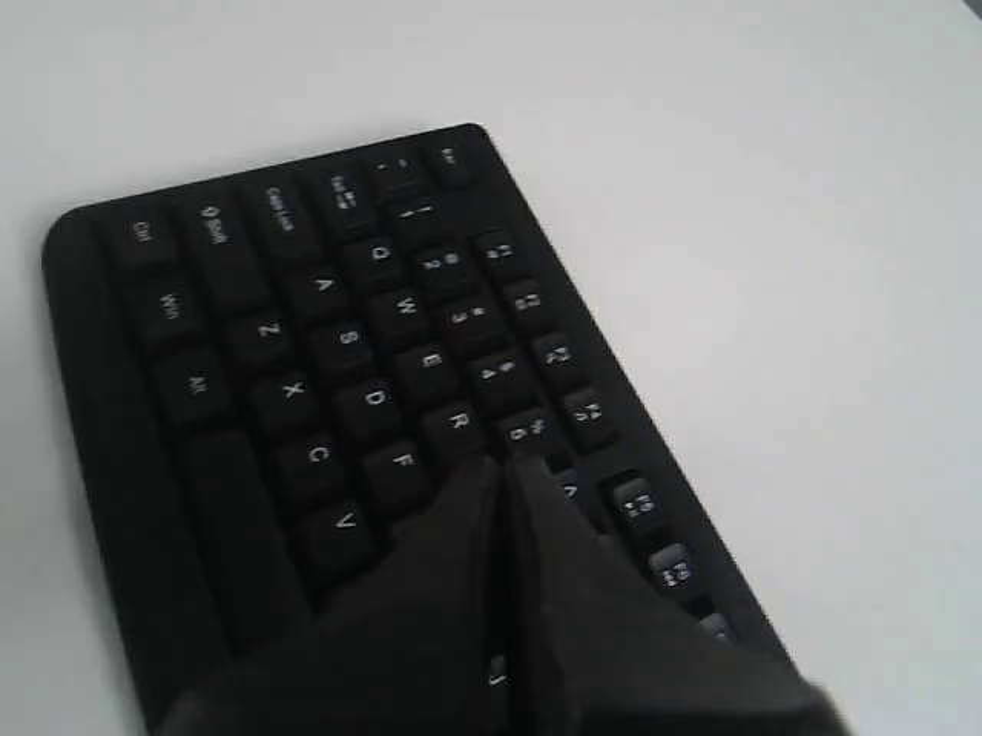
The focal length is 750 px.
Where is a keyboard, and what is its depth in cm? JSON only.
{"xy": [292, 338], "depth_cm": 20.7}
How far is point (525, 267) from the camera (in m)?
0.233
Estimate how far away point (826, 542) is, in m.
0.241
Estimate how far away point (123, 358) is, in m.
0.197
